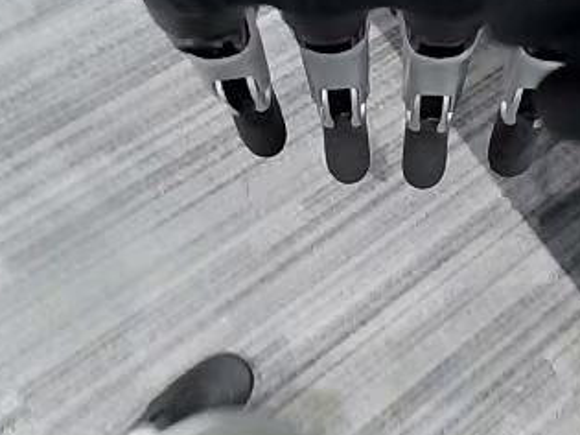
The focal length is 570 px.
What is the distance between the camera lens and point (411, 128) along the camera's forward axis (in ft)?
0.594

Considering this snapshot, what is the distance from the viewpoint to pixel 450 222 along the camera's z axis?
655 millimetres

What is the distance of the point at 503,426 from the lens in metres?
0.594

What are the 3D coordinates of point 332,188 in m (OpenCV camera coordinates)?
(0.050, -0.033, 0.665)

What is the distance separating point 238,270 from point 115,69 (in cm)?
26.9

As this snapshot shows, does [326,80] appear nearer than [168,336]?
Yes

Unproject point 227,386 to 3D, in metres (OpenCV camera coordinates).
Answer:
(-0.061, 0.172, 0.599)

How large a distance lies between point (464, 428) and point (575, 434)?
0.130 m

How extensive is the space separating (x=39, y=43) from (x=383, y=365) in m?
0.524

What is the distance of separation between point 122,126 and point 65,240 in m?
0.138

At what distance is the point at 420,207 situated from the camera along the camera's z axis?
65.9 cm

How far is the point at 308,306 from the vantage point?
0.632 meters

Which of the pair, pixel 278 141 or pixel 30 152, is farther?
pixel 30 152

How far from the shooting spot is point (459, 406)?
1.969 ft

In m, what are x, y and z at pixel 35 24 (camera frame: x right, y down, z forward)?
(-0.276, -0.213, 0.722)

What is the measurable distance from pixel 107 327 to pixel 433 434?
1.176 ft

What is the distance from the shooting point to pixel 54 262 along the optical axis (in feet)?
2.145

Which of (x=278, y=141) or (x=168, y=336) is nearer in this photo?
(x=278, y=141)

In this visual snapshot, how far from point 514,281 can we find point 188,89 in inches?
17.17

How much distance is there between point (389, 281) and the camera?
2.092ft

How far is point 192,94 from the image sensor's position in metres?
0.696
